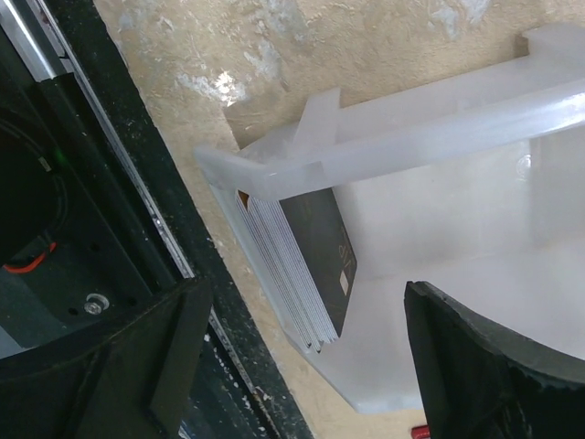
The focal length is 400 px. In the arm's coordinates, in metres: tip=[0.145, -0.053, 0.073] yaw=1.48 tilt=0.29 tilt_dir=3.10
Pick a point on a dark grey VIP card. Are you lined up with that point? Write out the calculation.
Dark grey VIP card: at (311, 210)
Where the gripper would land: (308, 267)
Offset right in the image ~ 0.000 m
Offset up in the image ~ 0.013 m
Image right, in the arm's axes = (cos(yaw), sin(yaw)) = (cos(1.48), sin(1.48)) = (0.091, 0.996)
Image up, in the arm's axes = (-sin(yaw), cos(yaw)) = (-0.996, 0.091)
Move = offset right * image right + offset up * image up = 0.000 * (0.091, 0.996) + 0.013 * (-0.996, 0.091) = (-0.013, 0.001) m
Goal = tip + move = (0.145, -0.053) + (-0.013, 0.001) = (0.132, -0.052) m
Length of the move = sqrt((-0.013)**2 + 0.001**2) = 0.013 m
Lined up (within 0.02 m)? 0.013 < 0.02, so yes
